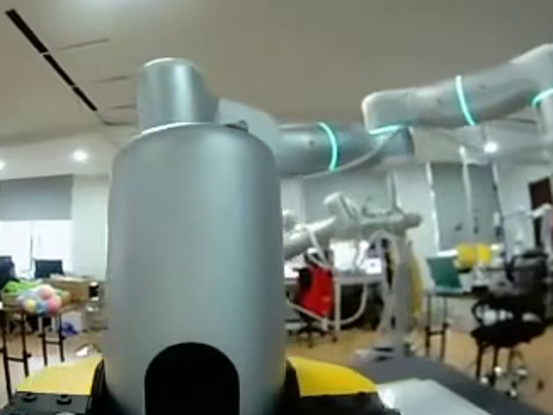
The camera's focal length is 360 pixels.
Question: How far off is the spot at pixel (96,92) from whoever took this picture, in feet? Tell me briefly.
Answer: Depth: 9.8 feet.

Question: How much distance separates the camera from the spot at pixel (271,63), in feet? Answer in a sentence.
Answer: The depth is 9.8 feet.

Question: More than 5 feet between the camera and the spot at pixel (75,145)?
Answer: Yes

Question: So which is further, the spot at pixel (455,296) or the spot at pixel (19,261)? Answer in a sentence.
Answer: The more distant is the spot at pixel (19,261).

